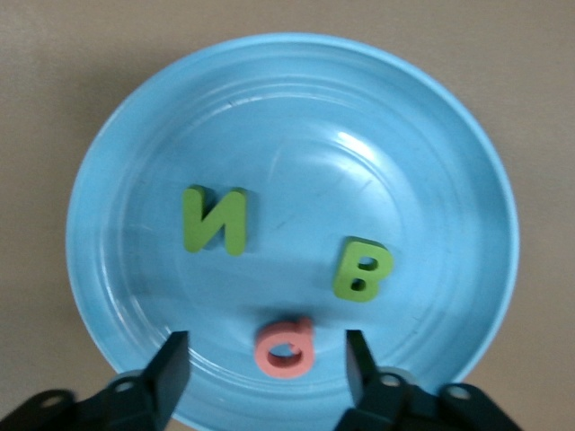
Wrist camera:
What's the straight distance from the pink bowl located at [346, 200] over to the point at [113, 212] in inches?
There isn't a pink bowl in this view.
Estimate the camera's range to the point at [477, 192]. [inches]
Depth: 5.7 inches.
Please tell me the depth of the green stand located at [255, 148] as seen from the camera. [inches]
I can't answer that: there isn't a green stand in the photo.
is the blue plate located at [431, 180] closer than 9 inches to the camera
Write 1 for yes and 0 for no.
1
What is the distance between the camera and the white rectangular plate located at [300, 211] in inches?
I don't see any white rectangular plate in this image.
